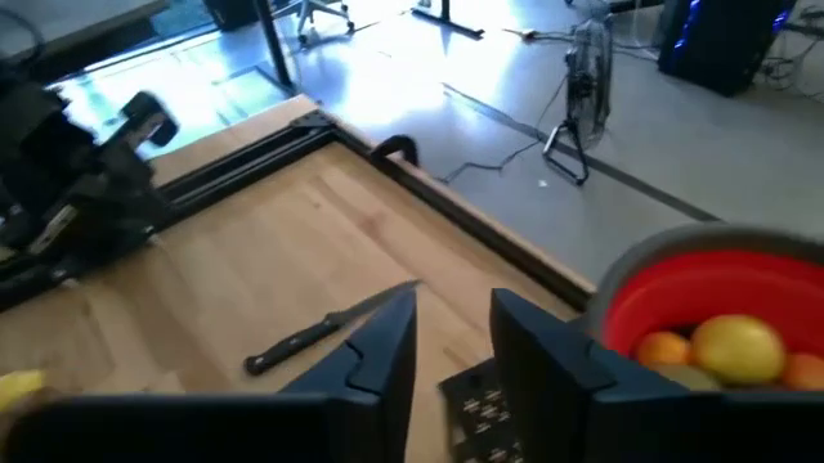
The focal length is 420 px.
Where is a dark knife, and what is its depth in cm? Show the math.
Location: (327, 327)
Edge pixels: (245, 370), (410, 280)
Size in the image = sqrt((410 - 245)**2 + (370 - 280)**2) = 188 px
Actual size ~ 20.3 cm
Depth = focal length * actual size / size in the image = 420 * 20.3 / 188 = 45.4 cm
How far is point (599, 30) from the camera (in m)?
1.649
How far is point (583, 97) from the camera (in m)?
1.782
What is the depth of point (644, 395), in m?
0.054
